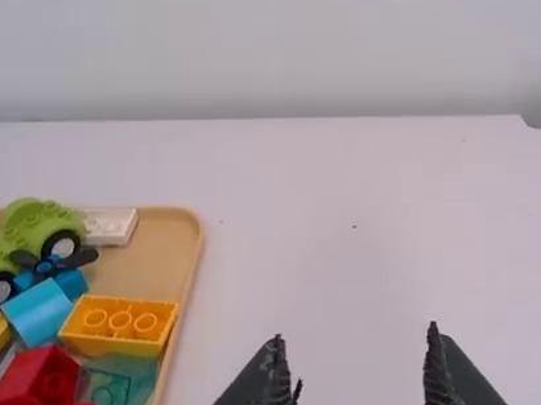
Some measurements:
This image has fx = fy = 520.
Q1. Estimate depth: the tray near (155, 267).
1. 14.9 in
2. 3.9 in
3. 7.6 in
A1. 1

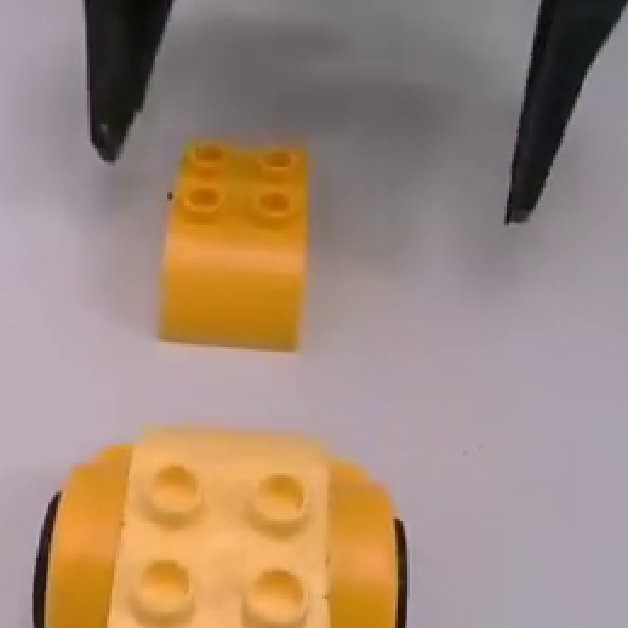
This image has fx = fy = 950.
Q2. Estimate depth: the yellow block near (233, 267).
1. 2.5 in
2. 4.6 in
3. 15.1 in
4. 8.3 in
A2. 4

